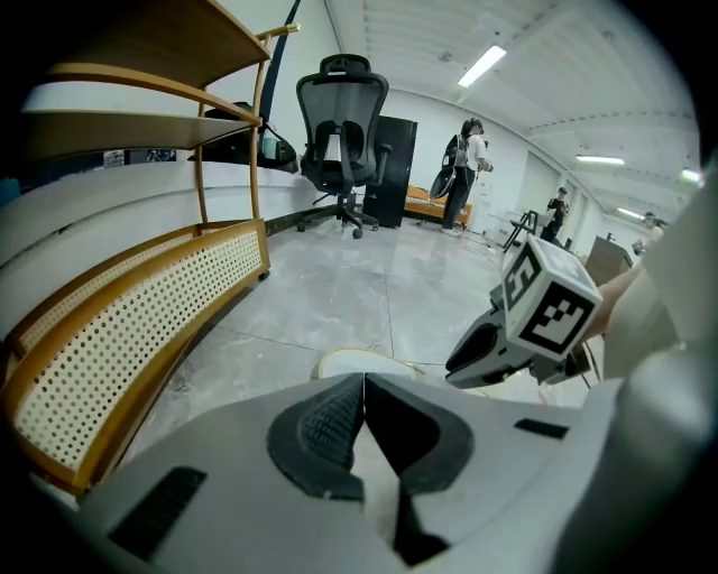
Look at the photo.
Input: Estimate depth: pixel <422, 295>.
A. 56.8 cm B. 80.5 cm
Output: A. 56.8 cm
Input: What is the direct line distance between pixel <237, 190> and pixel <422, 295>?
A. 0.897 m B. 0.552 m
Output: A. 0.897 m
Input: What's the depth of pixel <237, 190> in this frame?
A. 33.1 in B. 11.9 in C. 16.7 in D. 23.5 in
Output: D. 23.5 in
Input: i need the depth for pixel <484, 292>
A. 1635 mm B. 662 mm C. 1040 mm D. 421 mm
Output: B. 662 mm
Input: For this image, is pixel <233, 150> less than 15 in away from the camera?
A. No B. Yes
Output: A. No
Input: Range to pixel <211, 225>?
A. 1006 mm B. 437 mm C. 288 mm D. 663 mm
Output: B. 437 mm
